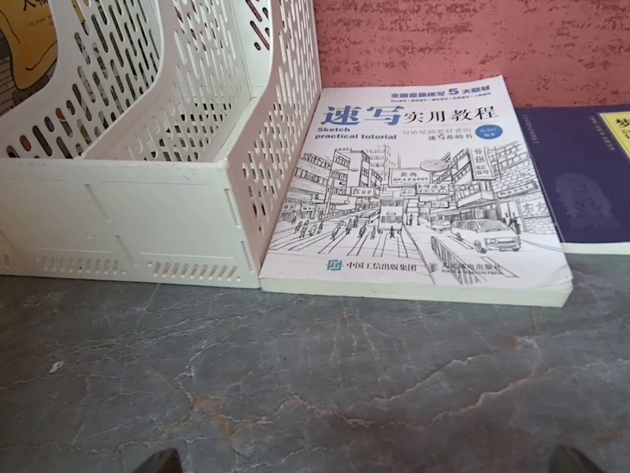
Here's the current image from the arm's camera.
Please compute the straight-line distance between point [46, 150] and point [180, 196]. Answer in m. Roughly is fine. They're about 0.15 meters apart.
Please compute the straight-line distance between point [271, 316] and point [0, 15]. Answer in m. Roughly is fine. They're about 0.27 meters apart.
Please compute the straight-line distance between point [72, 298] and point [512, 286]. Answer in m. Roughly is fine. They're about 0.28 meters apart.
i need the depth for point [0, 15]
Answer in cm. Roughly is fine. Estimated at 30 centimeters.
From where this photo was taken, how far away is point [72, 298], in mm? Looks like 275 millimeters.
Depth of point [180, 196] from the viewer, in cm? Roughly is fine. Approximately 22 centimeters.
